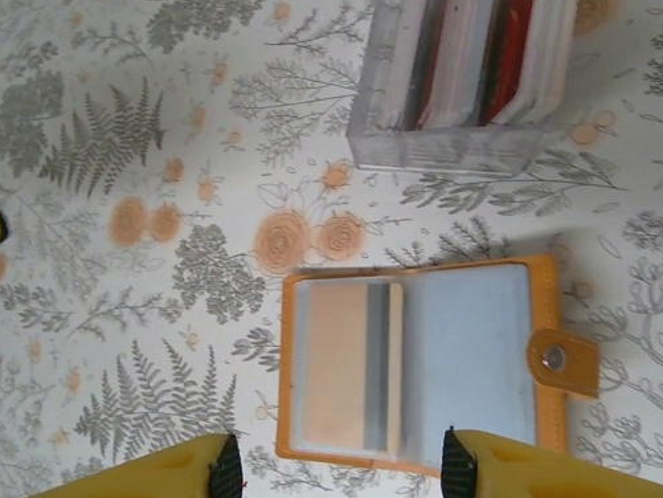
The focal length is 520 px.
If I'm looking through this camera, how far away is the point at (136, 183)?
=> 40.3 cm.
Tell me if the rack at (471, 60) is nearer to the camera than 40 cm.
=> Yes.
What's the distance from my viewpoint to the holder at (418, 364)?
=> 26.0 cm.
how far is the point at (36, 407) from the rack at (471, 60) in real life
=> 41.5 cm.
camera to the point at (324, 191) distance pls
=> 31.7 cm.
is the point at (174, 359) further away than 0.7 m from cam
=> No.
